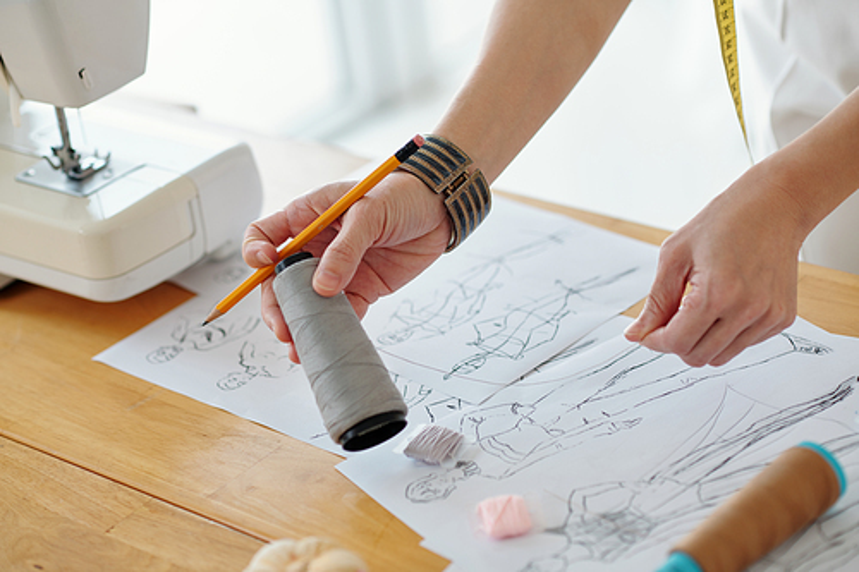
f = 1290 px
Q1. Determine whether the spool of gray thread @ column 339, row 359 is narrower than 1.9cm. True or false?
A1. False.

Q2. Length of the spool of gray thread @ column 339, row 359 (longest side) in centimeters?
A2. 11.1cm.

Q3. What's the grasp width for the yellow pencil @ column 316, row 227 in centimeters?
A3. 0.7cm.

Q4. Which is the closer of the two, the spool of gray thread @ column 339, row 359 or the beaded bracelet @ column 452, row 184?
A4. The spool of gray thread.

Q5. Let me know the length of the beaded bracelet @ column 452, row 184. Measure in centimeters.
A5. 6.7cm.

